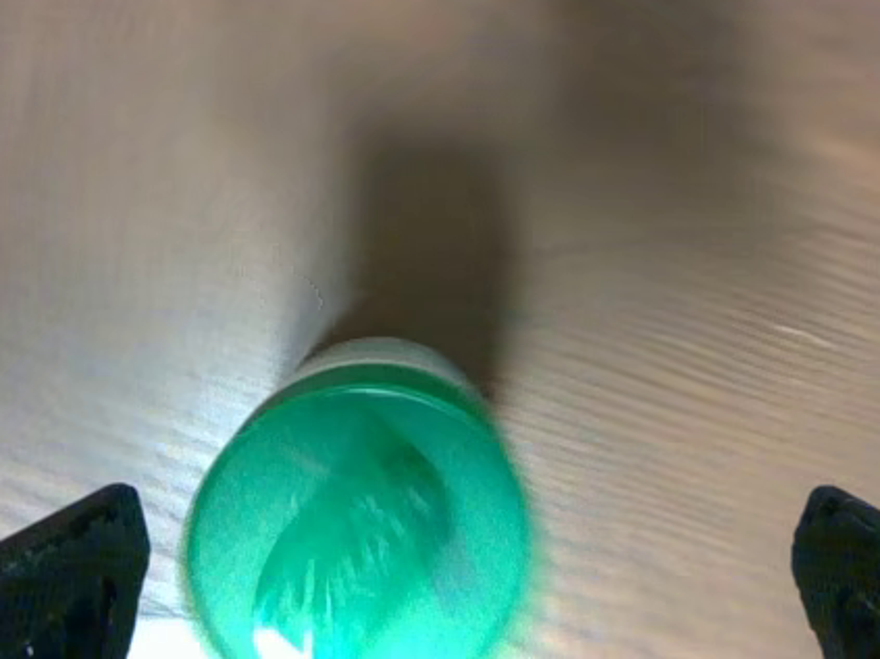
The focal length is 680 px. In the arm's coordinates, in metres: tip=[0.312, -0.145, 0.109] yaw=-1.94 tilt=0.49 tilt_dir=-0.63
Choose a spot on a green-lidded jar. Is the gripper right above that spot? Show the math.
Green-lidded jar: at (363, 524)
Where the gripper would land: (440, 463)
Offset right in the picture ≈ -0.015 m
Offset up in the picture ≈ -0.011 m
Picture right, in the arm's axes = (cos(yaw), sin(yaw)) = (cos(-1.94), sin(-1.94)) = (-0.361, -0.933)
Picture up, in the arm's axes = (-sin(yaw), cos(yaw)) = (0.933, -0.361)
Move = offset right * picture right + offset up * picture up = -0.015 * (-0.361, -0.933) + (-0.011) * (0.933, -0.361) = (-0.005, 0.018) m
Goal = tip + move = (0.312, -0.145) + (-0.005, 0.018) = (0.307, -0.127) m
Distance to move = sqrt((-0.005)^2 + 0.018^2) = 0.019 m
Lined up (within 0.02 m)? 0.019 < 0.02, so yes
